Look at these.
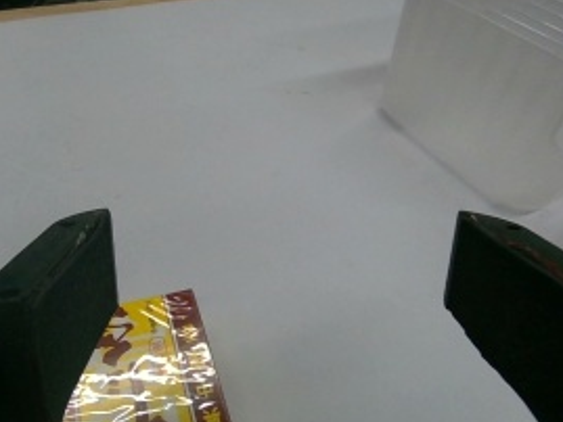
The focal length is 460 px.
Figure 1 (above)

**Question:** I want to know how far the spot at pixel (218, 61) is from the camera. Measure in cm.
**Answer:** approx. 35.6 cm

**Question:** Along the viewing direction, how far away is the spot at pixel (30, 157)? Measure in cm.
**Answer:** approx. 25.3 cm

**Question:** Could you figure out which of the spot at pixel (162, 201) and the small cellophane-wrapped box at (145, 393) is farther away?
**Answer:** the spot at pixel (162, 201)

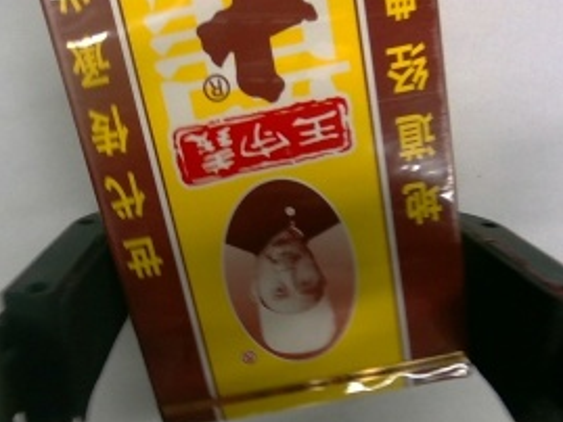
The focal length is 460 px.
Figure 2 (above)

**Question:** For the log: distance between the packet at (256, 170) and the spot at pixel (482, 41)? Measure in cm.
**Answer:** approx. 5.9 cm

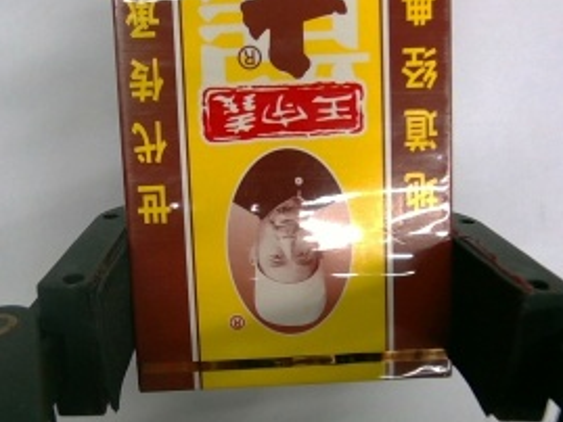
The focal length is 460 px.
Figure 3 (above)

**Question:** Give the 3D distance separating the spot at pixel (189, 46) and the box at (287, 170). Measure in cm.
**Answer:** approx. 2.6 cm

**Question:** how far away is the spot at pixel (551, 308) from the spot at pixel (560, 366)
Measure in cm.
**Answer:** approx. 0.9 cm

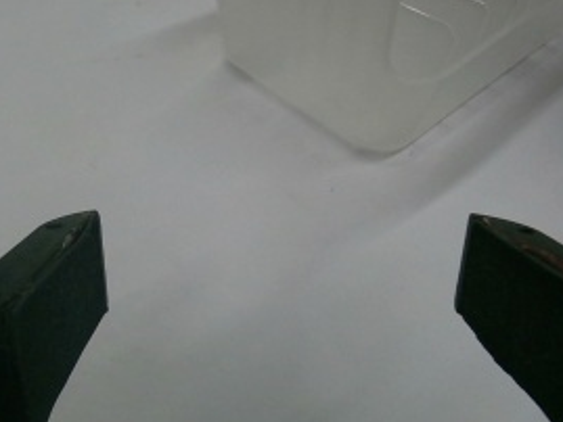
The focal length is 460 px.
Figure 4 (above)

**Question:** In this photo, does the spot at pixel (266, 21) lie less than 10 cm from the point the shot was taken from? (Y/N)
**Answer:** N

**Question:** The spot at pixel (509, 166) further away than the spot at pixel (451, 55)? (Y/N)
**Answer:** Y

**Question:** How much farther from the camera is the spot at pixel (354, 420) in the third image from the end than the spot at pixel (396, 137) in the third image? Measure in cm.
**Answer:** 4.0 cm

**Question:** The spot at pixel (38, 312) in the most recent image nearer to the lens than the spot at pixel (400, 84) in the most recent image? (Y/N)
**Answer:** Y

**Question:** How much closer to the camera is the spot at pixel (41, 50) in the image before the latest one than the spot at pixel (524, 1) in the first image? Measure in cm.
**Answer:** 23.7 cm

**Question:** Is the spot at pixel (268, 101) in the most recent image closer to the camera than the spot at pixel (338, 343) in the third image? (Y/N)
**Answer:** N

